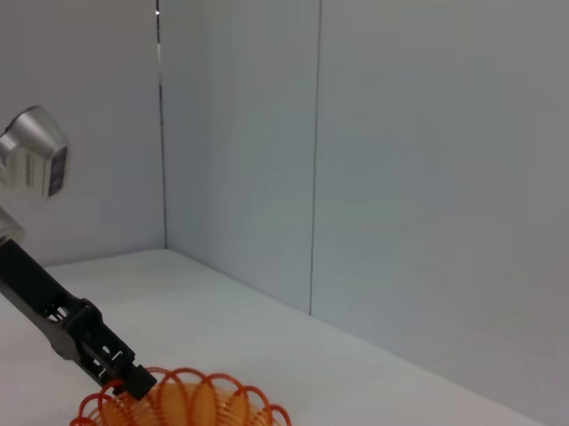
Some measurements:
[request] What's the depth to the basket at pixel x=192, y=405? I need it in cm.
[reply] Maybe 39.7cm.
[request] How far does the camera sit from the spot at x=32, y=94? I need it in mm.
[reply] 729mm, roughly.
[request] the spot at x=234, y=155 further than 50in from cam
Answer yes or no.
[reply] No.
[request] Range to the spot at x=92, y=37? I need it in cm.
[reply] The spot at x=92, y=37 sits about 75.6cm away.
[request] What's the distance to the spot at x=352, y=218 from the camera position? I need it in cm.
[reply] Maybe 55.3cm.
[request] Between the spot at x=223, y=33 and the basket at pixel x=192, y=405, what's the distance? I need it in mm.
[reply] roughly 466mm
